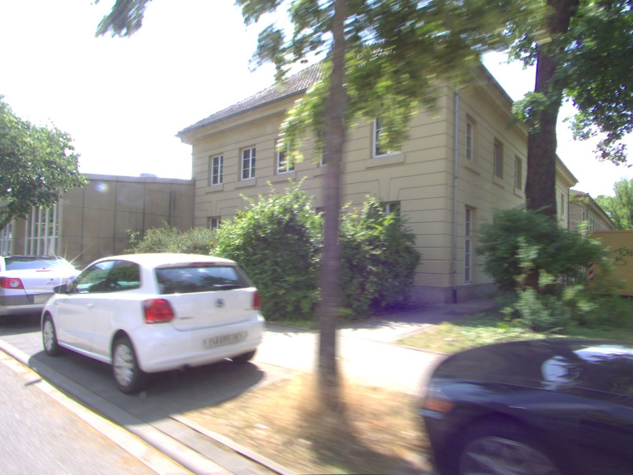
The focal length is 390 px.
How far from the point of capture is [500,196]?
16.4 meters

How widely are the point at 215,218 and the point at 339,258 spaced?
59.8 ft

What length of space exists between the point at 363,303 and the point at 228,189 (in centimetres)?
1268

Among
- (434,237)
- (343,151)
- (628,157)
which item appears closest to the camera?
(343,151)

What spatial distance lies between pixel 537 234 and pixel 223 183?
1536cm

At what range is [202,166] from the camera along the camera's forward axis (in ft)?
70.7

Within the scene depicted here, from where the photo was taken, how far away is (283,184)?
1712 centimetres

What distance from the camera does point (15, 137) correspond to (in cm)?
1217

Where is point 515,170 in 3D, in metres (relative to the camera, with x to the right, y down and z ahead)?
(9.62, -3.10, 18.25)

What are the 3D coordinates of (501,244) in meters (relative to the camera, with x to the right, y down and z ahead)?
(4.20, 0.16, 8.53)

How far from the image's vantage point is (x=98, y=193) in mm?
18310

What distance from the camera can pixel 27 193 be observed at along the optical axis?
12.6 meters

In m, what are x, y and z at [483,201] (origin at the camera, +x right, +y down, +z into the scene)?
(6.48, -1.34, 14.72)

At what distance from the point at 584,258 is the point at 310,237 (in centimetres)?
623

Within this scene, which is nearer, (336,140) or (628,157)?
(336,140)

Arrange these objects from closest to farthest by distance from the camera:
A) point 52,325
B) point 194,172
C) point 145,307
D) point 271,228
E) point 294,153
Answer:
1. point 145,307
2. point 294,153
3. point 52,325
4. point 271,228
5. point 194,172

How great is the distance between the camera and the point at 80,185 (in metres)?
15.2

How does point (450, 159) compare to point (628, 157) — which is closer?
point (450, 159)

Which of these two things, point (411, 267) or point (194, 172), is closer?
point (411, 267)

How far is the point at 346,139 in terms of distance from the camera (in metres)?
3.57

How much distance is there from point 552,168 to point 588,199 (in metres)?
25.8

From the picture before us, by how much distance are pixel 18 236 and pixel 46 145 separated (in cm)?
1331

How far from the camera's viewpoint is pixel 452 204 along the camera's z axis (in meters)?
12.5
